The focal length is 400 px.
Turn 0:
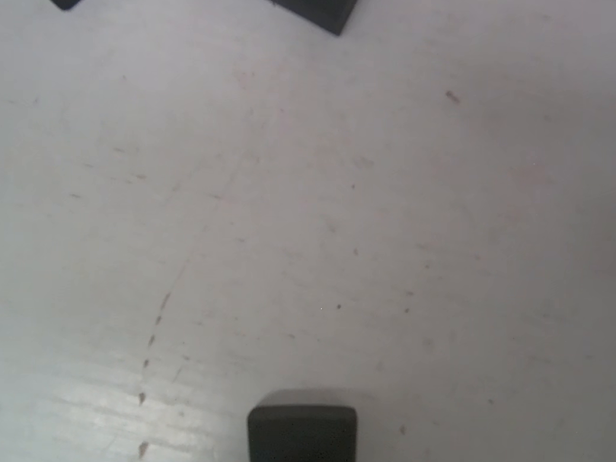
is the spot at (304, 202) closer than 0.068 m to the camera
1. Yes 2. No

2

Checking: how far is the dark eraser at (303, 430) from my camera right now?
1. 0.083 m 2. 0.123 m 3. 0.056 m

1

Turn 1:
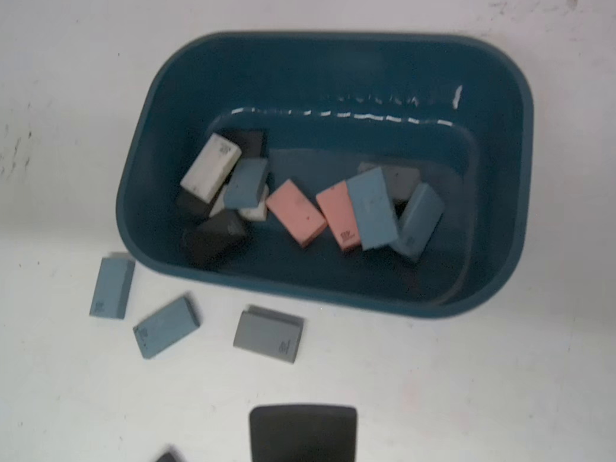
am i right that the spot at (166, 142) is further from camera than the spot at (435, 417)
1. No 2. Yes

2

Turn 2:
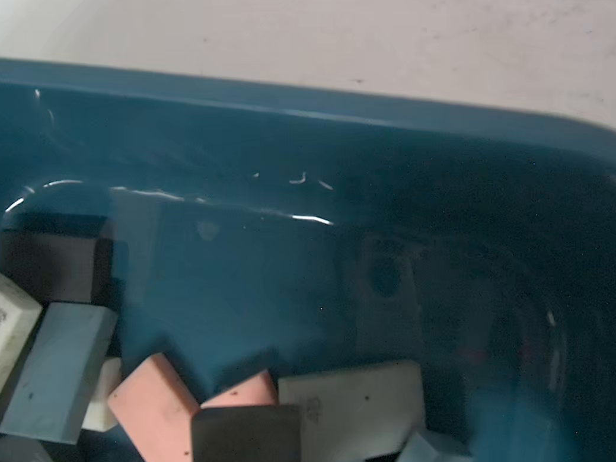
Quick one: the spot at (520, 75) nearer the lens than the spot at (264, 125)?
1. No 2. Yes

1

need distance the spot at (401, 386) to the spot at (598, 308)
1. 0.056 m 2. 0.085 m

1

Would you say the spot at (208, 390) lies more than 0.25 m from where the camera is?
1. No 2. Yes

1

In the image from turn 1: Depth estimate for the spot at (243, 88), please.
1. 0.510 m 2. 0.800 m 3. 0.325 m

3

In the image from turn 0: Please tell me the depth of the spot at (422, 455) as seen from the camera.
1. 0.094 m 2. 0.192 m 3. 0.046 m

1

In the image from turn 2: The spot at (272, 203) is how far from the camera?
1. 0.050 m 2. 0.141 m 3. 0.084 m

2

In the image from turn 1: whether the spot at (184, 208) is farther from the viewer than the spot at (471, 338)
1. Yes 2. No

1

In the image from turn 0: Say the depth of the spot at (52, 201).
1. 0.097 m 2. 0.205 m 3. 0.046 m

1

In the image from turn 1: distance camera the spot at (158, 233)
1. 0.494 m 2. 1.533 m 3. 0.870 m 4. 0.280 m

4

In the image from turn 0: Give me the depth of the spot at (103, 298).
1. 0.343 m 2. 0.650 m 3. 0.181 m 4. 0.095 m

4

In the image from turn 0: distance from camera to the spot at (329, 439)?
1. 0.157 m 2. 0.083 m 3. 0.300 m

2

